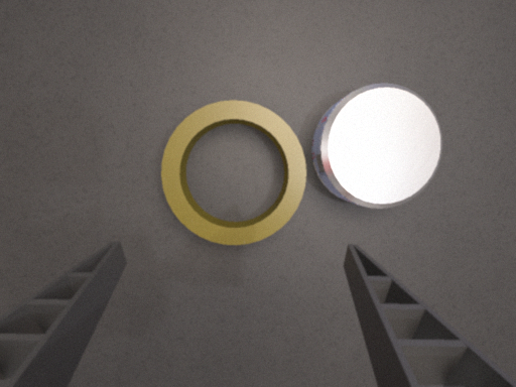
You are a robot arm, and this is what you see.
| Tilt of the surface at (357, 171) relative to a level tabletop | 0 degrees |
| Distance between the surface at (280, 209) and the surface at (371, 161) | 6.9 cm |
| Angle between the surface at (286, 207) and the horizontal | 1 degree |
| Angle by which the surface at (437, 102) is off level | 0 degrees |
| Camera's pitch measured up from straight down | 6 degrees |
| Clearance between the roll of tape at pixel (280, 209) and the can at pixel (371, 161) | 1.0 cm |
